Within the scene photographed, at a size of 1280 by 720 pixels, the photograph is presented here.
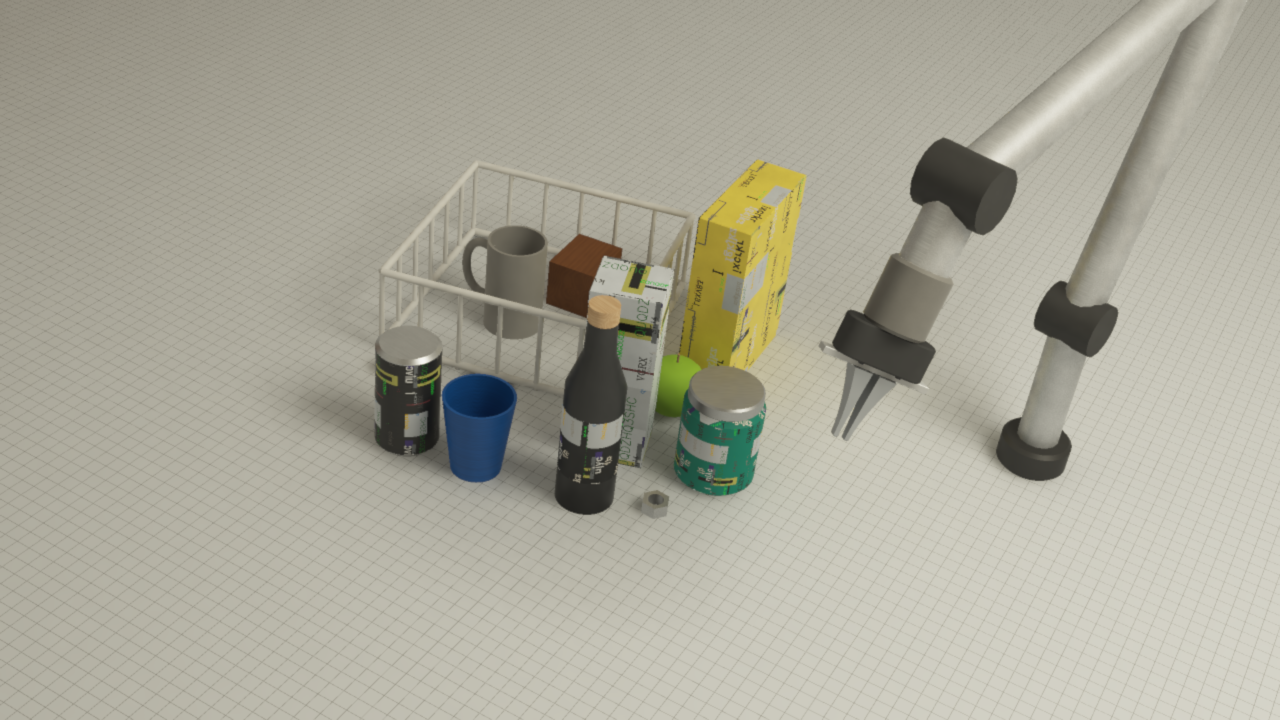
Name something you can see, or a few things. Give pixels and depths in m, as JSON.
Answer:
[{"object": "cup", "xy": [477, 435], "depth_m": 1.499}, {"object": "bottle", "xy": [592, 416], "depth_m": 1.451}]

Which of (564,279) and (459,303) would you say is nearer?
(459,303)

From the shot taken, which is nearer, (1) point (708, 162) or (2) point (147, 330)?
(2) point (147, 330)

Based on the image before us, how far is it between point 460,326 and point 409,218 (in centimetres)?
33.1

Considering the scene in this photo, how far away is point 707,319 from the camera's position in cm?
165.2

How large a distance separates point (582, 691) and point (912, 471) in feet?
1.580

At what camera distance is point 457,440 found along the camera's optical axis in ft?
4.958

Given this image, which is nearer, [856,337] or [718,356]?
[856,337]

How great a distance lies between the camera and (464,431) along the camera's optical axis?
4.914 feet

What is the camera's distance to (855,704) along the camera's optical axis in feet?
4.450

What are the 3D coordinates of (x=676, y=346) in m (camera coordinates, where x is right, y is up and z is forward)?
(0.042, 0.016, 1.776)

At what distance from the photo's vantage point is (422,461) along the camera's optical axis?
61.53 inches

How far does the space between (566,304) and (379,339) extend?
338 mm

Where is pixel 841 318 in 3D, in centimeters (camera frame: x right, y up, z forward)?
(24.3, 5.0, 186.0)

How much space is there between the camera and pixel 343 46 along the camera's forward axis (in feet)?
7.640

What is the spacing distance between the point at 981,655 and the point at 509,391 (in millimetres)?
518

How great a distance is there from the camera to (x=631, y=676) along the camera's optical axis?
4.447ft

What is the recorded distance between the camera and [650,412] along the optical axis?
1.571 meters
